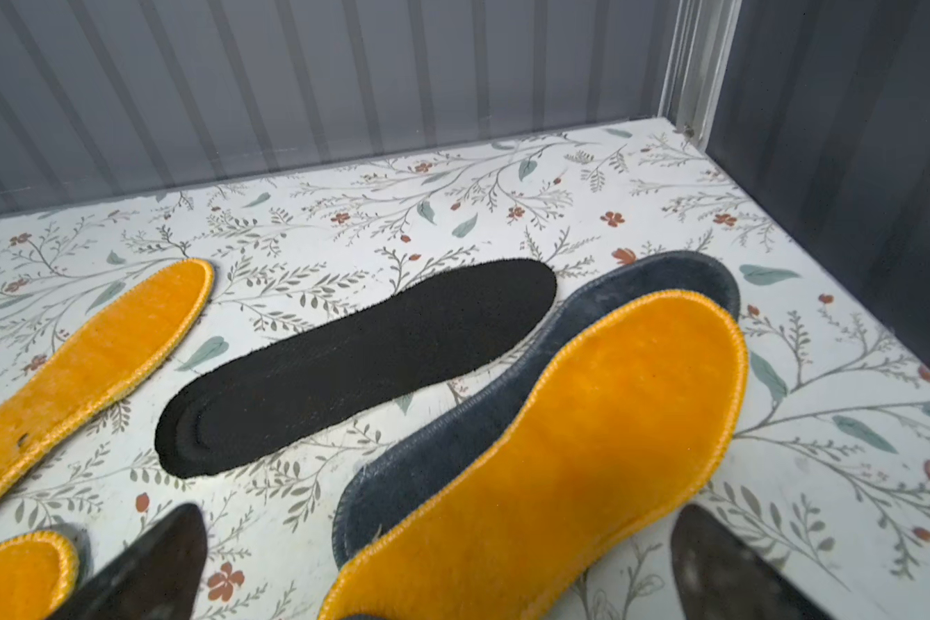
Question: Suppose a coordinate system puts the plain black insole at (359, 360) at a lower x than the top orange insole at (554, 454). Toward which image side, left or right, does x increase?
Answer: right

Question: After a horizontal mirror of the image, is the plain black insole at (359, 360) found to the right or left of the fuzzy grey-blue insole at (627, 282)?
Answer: right

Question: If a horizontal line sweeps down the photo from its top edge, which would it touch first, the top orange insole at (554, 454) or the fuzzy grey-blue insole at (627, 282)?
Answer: the fuzzy grey-blue insole

